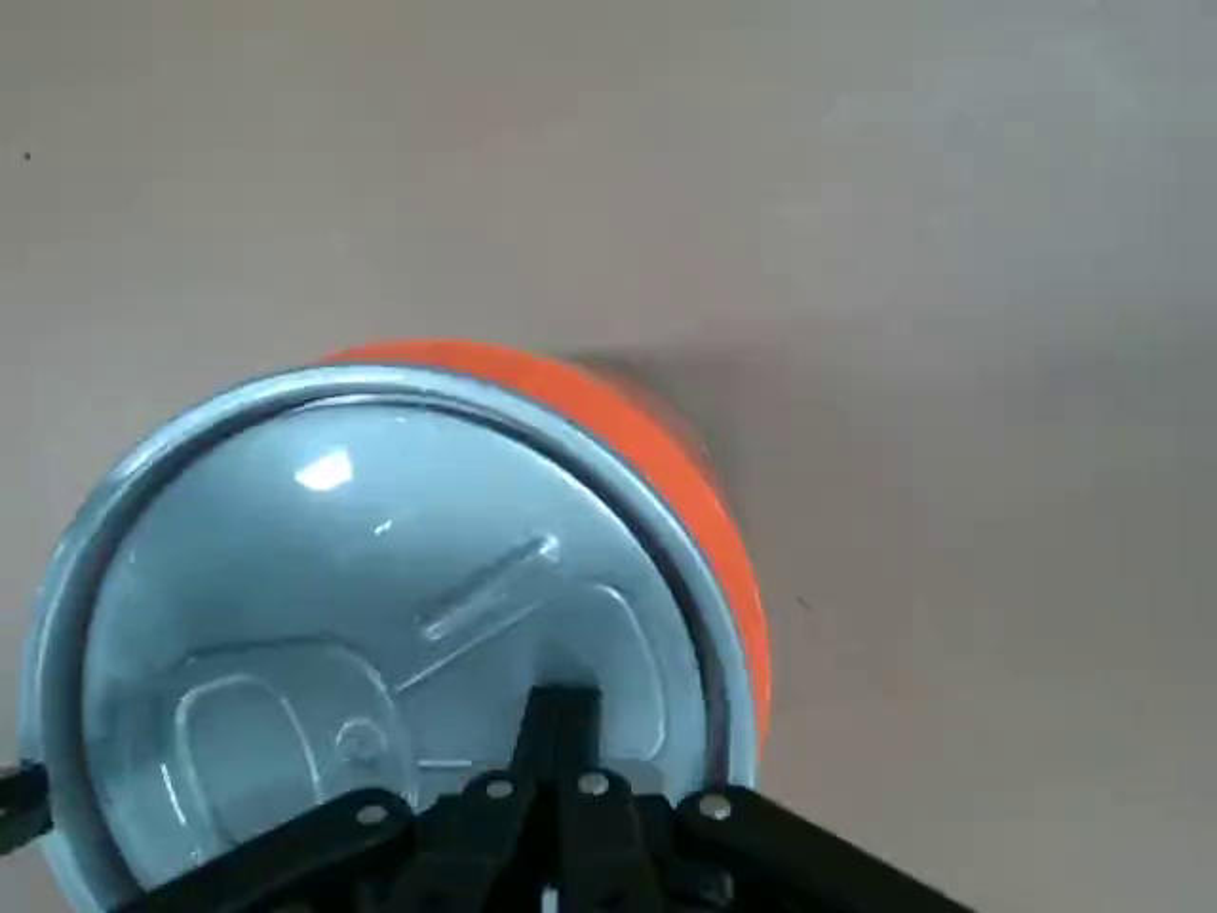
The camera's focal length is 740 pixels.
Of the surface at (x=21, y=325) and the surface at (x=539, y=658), the surface at (x=539, y=658) is higher.
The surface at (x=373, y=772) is 20 cm above the work surface.
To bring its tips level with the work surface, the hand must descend 20 cm.
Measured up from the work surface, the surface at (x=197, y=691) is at 20 cm.
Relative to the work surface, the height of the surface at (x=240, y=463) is 21 cm.
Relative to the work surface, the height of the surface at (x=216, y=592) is 20 cm.
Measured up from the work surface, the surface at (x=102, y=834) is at 20 cm.
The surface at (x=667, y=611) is 21 cm above the work surface.
